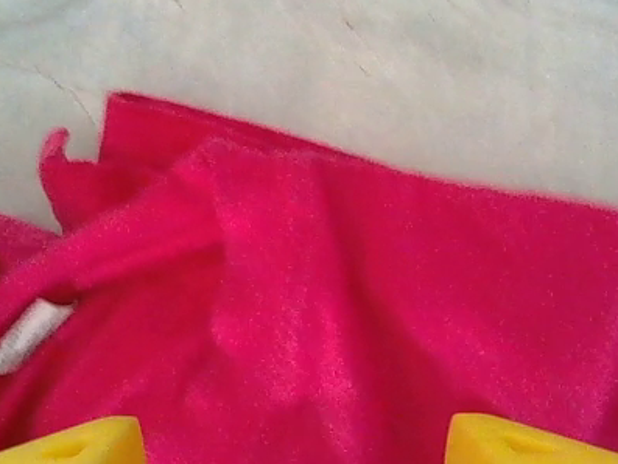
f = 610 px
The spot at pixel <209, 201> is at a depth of 0.153 m.
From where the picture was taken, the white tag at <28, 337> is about 0.172 m away.
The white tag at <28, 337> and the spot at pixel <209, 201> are 0.070 m apart.
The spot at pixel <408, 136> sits 0.164 m from the camera.
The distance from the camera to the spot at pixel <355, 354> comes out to 0.139 m.
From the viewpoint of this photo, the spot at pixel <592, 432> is 0.126 m away.
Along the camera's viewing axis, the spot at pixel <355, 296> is 0.141 m out.
